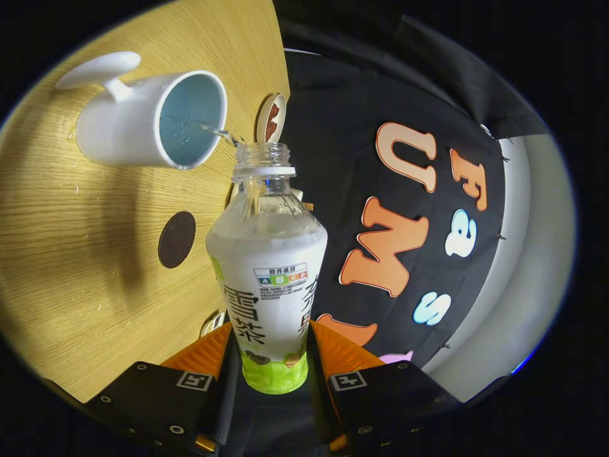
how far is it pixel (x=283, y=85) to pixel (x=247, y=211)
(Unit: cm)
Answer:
~82.0 cm
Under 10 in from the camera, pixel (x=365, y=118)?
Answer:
nope
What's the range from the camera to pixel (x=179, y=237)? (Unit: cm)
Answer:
~31.9 cm
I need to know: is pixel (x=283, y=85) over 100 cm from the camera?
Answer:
nope
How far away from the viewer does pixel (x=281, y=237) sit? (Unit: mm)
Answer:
~81 mm
